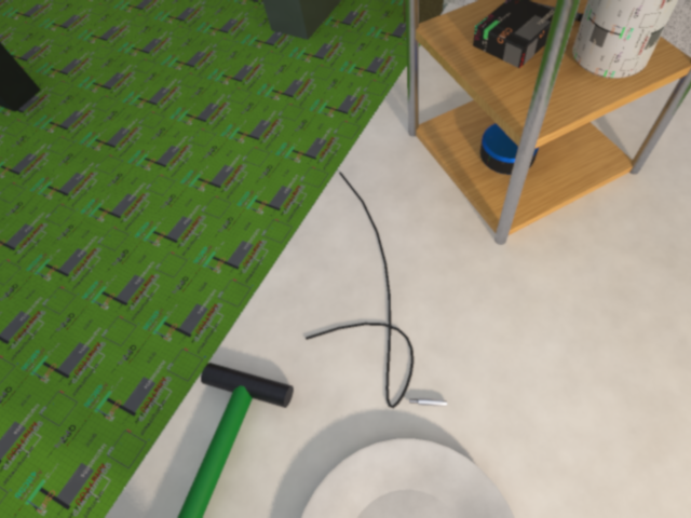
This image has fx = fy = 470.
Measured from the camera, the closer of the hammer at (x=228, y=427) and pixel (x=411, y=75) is the hammer at (x=228, y=427).
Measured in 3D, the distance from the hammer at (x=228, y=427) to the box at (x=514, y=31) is 57.1 cm.
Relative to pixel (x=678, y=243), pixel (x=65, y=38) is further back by 174.5 cm.
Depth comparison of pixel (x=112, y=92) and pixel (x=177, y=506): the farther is pixel (x=112, y=92).
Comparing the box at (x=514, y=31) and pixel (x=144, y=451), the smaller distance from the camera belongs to the box at (x=514, y=31).
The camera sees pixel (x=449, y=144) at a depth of 73.8 cm.
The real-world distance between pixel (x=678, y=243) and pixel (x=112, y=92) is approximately 219.9 cm.
